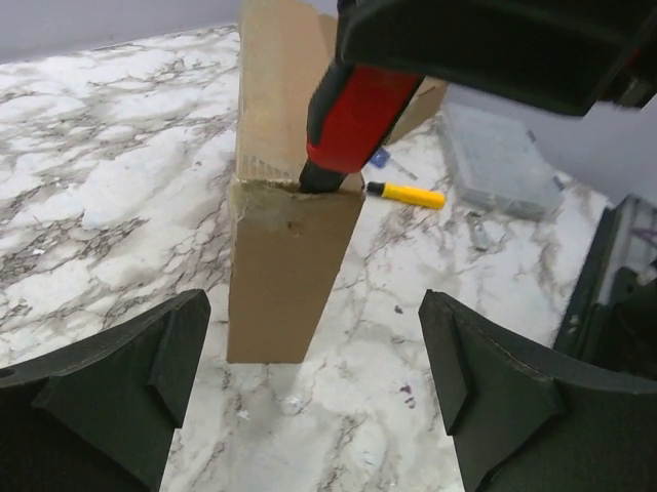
Prompt: Is the yellow-handled screwdriver left or right of the robot hand?
Response: right

Prompt: am I lined up on the box @ (291,236) to within 20 millimeters
Return a boolean.
Response: false

Prompt: How much more must the gripper move forward for its fingers to be level with the yellow-handled screwdriver? Report lengths in millimetres.
Response: 288 millimeters

